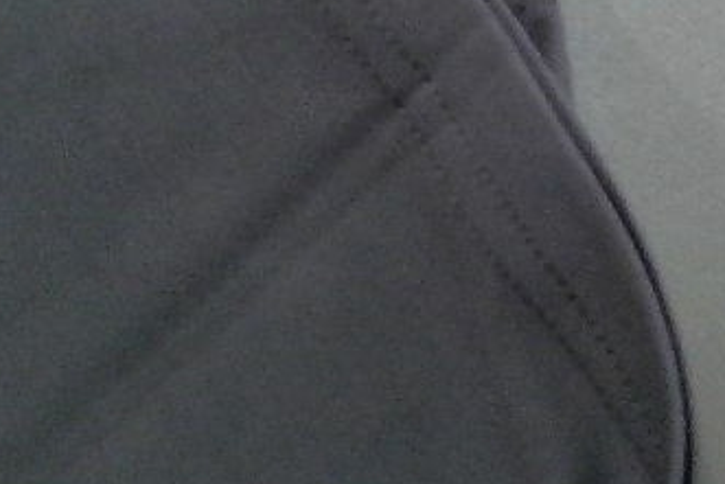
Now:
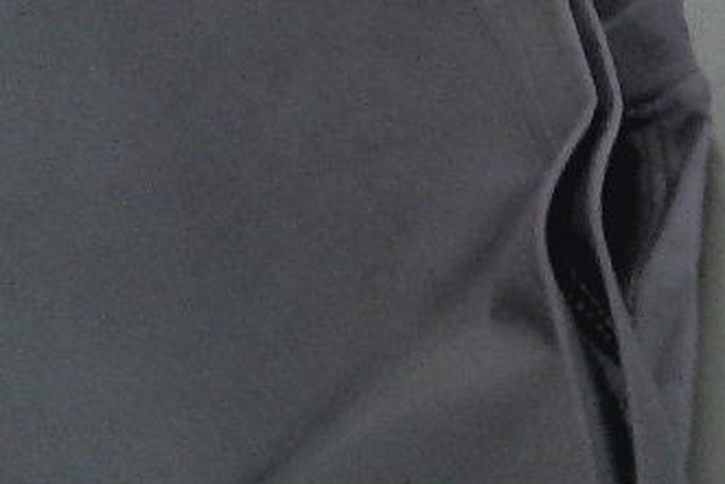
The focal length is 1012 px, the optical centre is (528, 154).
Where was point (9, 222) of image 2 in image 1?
out of view
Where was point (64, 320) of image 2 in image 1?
out of view
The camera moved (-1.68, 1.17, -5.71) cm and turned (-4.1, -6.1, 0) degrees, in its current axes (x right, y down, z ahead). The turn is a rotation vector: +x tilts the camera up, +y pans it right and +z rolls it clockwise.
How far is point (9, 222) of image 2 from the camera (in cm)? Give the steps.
Same point in image 1: out of view, so can't triangulate
Depth by eye ~ 24.7 cm
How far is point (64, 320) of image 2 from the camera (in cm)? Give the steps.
Same point in image 1: out of view, so can't triangulate
Depth by eye ~ 24.2 cm
